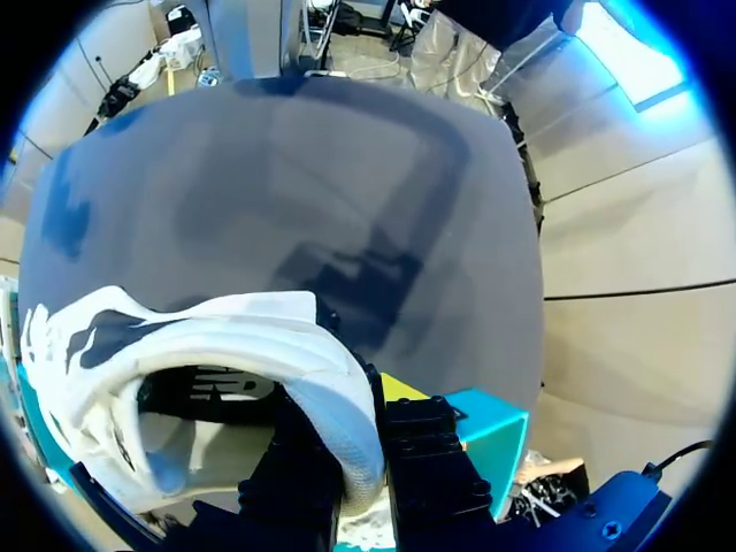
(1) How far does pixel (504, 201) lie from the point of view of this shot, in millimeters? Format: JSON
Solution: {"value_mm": 456}
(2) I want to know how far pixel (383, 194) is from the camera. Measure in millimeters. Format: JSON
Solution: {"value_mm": 385}
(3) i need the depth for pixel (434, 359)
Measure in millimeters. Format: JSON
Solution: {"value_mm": 380}
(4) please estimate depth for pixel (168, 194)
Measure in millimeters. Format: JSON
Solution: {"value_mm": 297}
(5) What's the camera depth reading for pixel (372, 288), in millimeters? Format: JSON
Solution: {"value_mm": 366}
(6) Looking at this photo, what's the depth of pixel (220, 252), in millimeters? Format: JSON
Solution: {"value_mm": 317}
